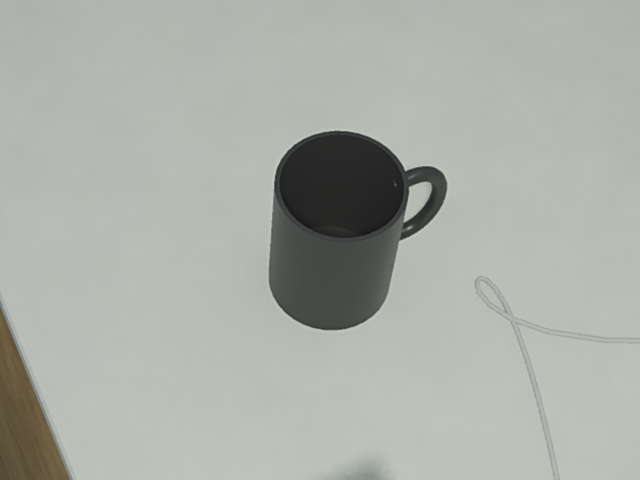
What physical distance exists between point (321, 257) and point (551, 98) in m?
0.270

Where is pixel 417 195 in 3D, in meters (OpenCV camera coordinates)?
(0.066, -0.030, 0.927)

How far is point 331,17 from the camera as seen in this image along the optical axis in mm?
1006

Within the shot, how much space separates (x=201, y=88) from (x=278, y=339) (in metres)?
0.205

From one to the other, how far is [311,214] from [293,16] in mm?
188

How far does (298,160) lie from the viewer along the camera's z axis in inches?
32.49

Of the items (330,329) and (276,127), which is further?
(276,127)

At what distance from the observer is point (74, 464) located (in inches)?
31.85

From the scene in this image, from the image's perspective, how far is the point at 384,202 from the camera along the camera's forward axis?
0.852m

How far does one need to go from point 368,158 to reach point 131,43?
239mm

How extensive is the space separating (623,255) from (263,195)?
242mm

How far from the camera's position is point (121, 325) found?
86.0cm

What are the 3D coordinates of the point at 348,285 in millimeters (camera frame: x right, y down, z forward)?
(17, 27, 822)

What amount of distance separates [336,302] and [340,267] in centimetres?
4.1

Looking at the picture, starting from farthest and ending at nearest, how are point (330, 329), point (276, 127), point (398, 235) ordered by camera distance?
point (276, 127) > point (330, 329) > point (398, 235)

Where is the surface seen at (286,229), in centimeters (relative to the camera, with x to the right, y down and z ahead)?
(-1.9, -0.6, 79.7)

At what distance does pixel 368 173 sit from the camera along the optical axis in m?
0.844

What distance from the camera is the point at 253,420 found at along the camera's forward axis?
83.1 cm

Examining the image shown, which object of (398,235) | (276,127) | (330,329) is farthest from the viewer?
(276,127)

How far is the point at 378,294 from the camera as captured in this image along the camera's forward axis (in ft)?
2.802

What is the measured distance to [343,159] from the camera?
2.759ft

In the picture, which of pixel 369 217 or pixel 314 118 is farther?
pixel 314 118
